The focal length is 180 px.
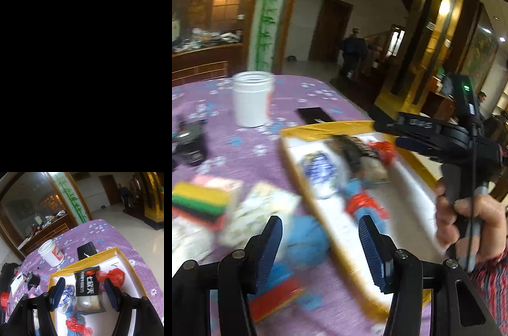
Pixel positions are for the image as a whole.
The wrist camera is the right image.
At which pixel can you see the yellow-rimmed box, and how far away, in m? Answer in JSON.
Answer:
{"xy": [305, 132], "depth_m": 0.308}

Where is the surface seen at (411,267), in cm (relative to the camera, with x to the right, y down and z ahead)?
(3.4, 4.4, 6.8)

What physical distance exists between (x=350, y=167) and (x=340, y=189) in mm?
60

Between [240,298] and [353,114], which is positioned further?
[353,114]

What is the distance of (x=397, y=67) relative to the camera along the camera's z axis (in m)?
1.85

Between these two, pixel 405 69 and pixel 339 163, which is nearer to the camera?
pixel 339 163

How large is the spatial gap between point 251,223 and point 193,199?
8.0 centimetres

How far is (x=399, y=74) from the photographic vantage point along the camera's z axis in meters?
1.86

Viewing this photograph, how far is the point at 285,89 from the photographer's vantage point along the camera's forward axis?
530 millimetres

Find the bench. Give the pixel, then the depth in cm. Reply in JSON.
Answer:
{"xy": [300, 105], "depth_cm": 46.6}

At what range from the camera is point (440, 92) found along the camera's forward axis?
2.05m

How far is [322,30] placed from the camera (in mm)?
3655

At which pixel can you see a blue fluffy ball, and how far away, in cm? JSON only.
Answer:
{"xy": [305, 244], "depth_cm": 16.9}

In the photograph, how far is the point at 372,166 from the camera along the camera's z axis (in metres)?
0.28

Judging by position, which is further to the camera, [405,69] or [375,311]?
[405,69]

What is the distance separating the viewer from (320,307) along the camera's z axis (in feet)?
0.49

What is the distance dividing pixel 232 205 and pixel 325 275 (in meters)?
0.14

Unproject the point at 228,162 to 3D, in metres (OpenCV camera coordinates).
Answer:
(-0.180, -0.011, 0.250)

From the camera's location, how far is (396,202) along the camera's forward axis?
0.29 meters

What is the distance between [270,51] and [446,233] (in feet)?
4.70
